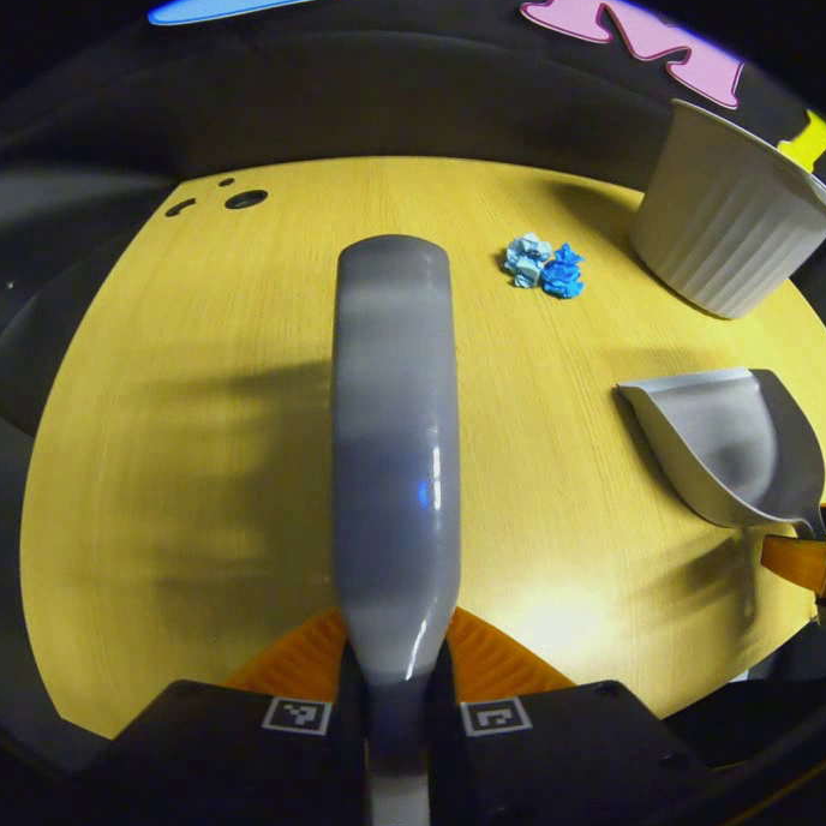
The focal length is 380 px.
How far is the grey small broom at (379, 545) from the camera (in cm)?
10.3
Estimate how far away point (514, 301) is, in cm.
29.0
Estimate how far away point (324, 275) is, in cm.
29.5
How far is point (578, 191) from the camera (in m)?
0.405
